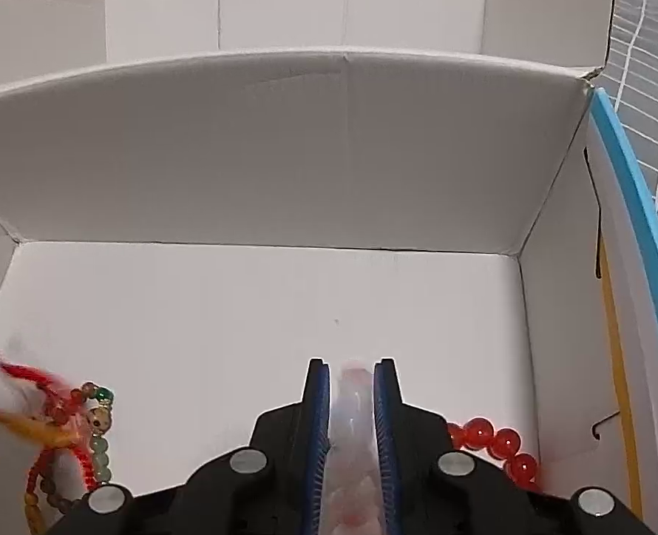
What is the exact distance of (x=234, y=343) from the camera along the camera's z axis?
0.22 metres

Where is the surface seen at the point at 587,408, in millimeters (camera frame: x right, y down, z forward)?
(91, 51, 138)

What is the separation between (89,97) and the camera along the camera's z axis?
165 millimetres

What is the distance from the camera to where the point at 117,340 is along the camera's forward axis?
0.23 m

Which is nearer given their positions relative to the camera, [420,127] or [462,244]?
[420,127]

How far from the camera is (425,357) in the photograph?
21.1cm

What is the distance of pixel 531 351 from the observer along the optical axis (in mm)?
206

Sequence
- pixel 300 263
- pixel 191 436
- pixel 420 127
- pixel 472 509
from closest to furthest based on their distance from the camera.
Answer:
1. pixel 472 509
2. pixel 420 127
3. pixel 191 436
4. pixel 300 263

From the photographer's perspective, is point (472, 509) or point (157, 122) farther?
point (157, 122)

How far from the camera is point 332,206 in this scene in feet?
0.71

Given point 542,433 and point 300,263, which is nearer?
point 542,433

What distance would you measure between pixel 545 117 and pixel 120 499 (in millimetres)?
178

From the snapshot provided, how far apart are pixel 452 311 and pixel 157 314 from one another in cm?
15.4

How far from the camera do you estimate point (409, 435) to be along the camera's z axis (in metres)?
0.09

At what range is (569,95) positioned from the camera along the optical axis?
0.471 ft

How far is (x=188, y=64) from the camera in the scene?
0.15m

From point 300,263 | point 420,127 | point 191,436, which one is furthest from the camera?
point 300,263

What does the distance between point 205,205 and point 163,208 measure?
25 millimetres

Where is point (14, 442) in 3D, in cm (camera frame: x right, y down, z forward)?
(-17.6, 9.7, 19.5)

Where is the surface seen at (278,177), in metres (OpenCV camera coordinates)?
(-0.023, -0.040, 0.201)

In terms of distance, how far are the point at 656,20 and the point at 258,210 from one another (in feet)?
1.93

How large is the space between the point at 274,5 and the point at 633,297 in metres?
0.35

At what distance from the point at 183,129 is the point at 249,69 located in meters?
0.04
